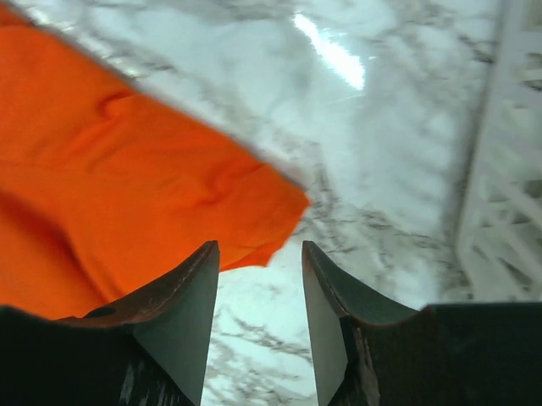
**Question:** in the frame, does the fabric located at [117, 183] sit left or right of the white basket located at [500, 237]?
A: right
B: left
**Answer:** B

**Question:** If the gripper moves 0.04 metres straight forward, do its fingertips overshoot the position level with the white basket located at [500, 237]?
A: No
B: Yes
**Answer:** B

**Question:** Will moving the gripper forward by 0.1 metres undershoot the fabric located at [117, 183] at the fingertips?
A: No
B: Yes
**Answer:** A

